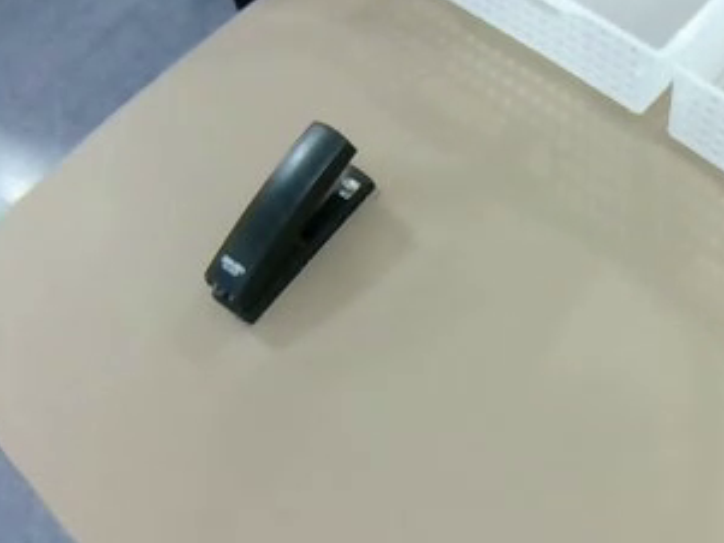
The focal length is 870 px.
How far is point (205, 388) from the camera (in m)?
0.49
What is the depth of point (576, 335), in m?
0.50
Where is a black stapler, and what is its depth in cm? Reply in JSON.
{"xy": [313, 191], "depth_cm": 48.7}
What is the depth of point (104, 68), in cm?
177.4
